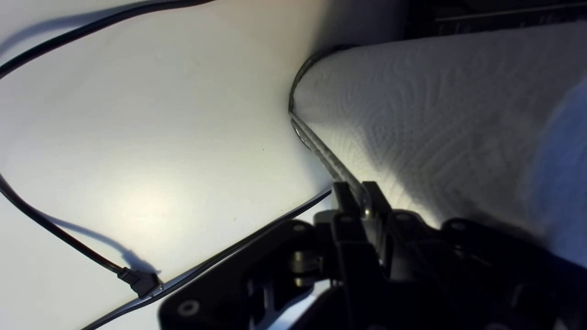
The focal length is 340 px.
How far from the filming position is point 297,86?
1.128 feet

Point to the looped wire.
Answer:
[323,154]

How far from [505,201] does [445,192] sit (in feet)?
0.08

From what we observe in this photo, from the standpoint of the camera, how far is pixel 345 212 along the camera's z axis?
5.24 inches

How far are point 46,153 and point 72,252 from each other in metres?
0.10

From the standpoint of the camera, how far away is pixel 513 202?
117 mm

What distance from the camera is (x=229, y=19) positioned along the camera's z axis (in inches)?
12.15

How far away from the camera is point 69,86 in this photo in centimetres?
28.8

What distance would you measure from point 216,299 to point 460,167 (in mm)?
105

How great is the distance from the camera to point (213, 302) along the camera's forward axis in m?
0.09

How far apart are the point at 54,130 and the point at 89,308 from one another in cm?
19.3

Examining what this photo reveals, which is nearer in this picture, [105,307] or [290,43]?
[290,43]

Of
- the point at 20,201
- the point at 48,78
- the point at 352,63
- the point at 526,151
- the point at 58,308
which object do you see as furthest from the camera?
the point at 58,308

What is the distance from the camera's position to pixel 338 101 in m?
0.24

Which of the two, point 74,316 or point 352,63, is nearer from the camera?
point 352,63

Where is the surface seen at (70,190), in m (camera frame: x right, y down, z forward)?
(-0.210, 0.023, 0.315)

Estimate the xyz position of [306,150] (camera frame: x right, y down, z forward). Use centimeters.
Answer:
(1.2, -1.8, 37.3)

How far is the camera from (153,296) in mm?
368
